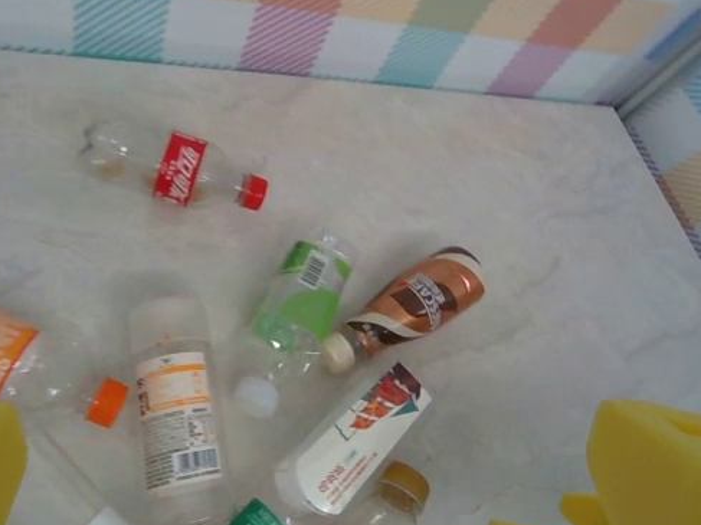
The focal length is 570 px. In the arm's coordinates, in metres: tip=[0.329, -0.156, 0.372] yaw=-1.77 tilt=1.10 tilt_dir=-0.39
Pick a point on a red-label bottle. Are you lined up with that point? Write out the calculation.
Red-label bottle: at (182, 169)
Where the gripper would land if lowered straight down: below the image
Error right in the image: about -0.002 m
Error up in the image: about 0.278 m
Image right, in the arm's axes = (cos(yaw), sin(yaw)) = (cos(-1.77), sin(-1.77)) = (-0.198, -0.980)
Image up, in the arm's axes = (-sin(yaw), cos(yaw)) = (0.980, -0.198)
Move = error right * image right + error up * image up = -0.002 * (-0.198, -0.980) + 0.278 * (0.980, -0.198) = (0.273, -0.053) m
New position = tip + move = (0.329, -0.156) + (0.273, -0.053) = (0.602, -0.209) m
Length of the move = sqrt(0.273^2 + (-0.053)^2) = 0.278 m
Lined up (within 0.02 m)? 0.278 >= 0.02, so no
